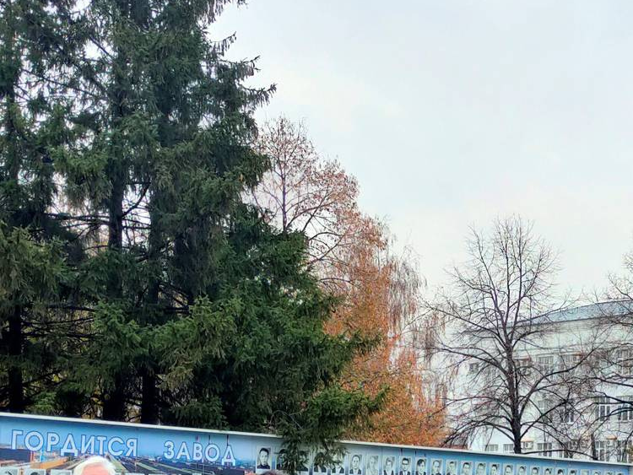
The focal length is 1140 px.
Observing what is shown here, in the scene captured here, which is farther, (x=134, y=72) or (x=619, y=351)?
(x=619, y=351)

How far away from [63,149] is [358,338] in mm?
6148

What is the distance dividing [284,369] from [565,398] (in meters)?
19.0

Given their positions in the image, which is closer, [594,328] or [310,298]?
[310,298]

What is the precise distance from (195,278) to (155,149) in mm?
2463

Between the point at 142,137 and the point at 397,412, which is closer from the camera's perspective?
the point at 142,137

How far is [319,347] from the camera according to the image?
20.1 meters

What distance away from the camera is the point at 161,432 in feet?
52.3

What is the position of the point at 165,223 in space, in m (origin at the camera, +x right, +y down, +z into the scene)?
(-2.72, -0.25, 20.65)

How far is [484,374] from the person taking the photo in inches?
1475

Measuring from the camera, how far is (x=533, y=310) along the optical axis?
37.2 m

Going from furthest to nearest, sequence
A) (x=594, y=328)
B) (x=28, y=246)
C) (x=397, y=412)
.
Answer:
(x=594, y=328)
(x=397, y=412)
(x=28, y=246)

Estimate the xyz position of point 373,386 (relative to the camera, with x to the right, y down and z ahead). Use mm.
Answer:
(1606, 4212, 31959)

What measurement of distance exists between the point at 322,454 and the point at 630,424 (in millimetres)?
38576

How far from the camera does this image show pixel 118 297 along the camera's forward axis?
67.9ft

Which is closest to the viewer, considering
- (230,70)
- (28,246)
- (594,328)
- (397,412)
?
(28,246)

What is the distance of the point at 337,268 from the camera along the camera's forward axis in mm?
32024

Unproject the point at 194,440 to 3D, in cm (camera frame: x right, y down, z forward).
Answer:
(-174, 290, 1625)

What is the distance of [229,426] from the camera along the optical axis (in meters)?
19.9

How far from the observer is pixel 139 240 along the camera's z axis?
858 inches

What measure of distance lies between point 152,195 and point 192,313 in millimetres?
2760

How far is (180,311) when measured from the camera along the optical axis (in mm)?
21247

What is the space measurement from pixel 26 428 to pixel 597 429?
2815 cm
